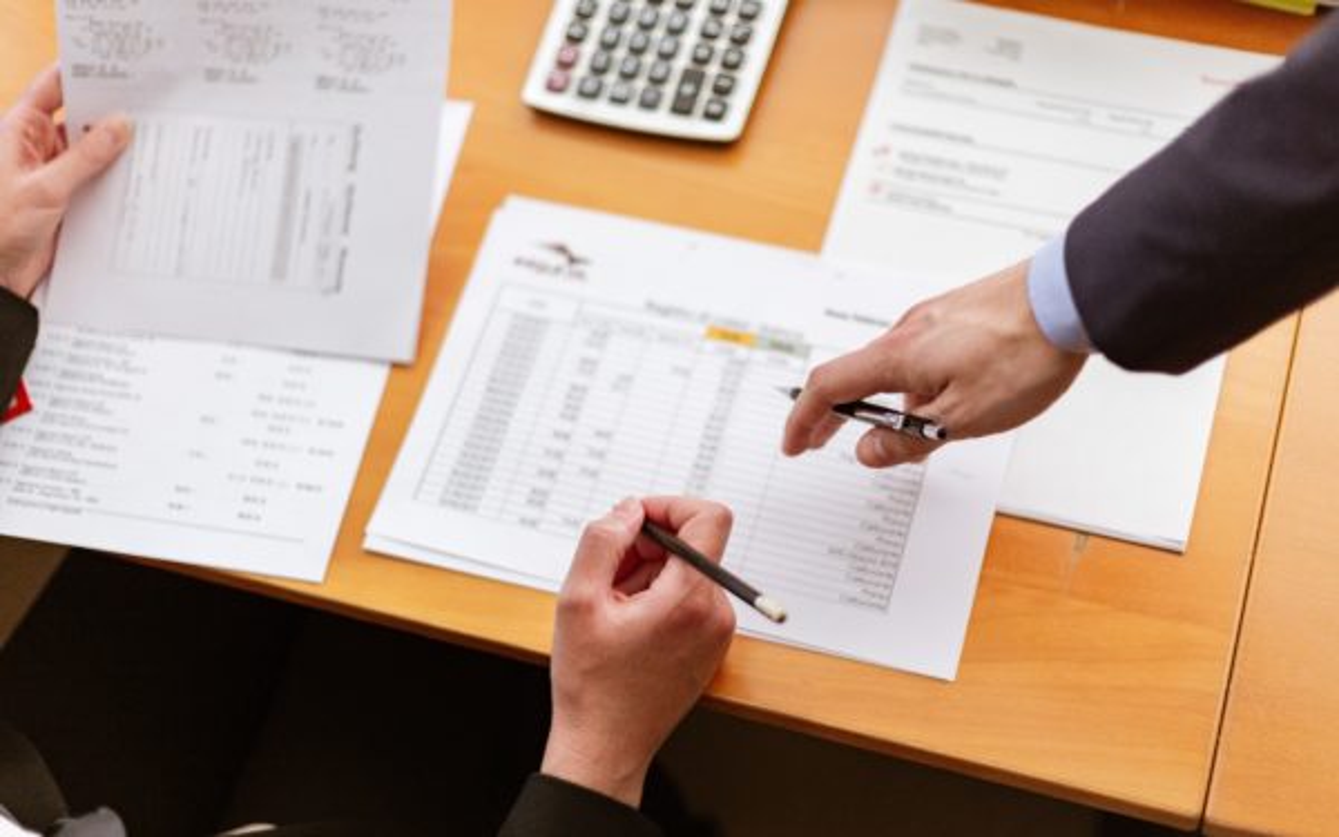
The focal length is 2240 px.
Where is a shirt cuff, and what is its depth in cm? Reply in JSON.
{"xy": [1056, 300], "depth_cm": 99.6}
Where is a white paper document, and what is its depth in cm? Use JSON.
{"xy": [681, 416], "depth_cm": 114.0}
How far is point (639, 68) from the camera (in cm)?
122.2
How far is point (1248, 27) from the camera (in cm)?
121.2
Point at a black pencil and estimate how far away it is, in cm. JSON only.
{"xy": [717, 572], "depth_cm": 103.9}
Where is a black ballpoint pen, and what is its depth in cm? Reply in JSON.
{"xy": [884, 418], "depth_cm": 106.1}
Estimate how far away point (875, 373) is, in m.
1.050
